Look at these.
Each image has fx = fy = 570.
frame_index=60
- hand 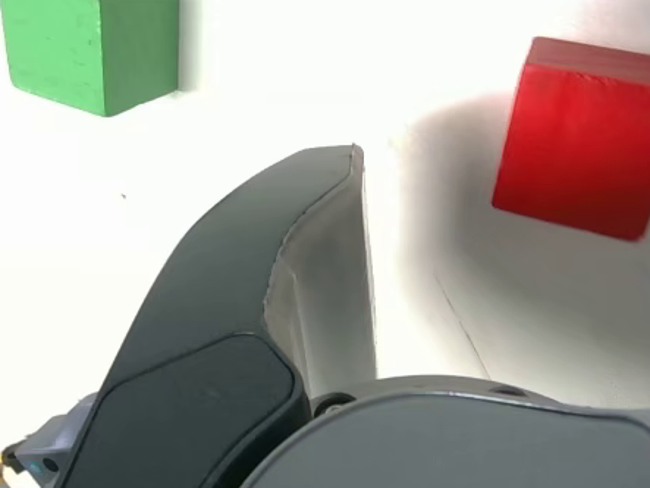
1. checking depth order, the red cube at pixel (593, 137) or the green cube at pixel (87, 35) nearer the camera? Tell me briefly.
Closer: the red cube
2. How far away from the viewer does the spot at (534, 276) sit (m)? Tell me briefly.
0.203 m from the camera.
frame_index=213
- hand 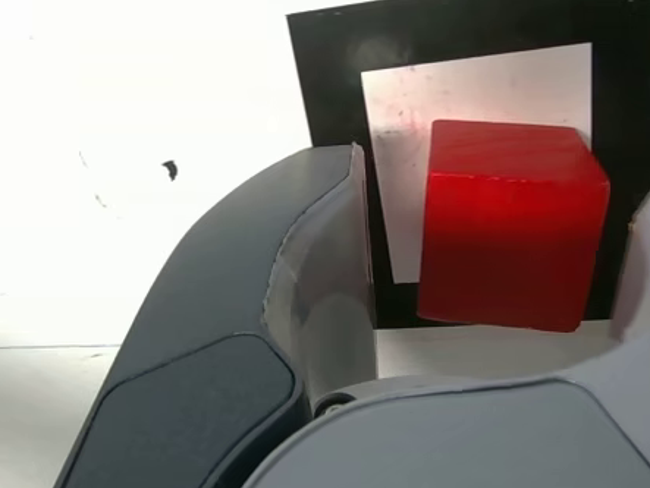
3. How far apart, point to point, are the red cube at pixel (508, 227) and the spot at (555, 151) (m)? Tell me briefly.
Around 0.026 m.
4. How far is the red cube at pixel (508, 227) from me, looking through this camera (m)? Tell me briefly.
Close to 0.128 m.
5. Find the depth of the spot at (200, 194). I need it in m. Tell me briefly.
Roughly 0.188 m from the viewpoint.
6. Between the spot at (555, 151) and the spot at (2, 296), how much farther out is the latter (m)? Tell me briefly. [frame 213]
by 0.093 m
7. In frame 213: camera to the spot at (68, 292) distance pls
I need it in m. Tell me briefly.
About 0.221 m.
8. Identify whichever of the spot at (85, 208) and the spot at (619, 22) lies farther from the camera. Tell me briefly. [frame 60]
My answer is the spot at (85, 208).
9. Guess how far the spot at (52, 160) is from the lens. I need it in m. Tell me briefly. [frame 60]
The spot at (52, 160) sits about 0.269 m away.
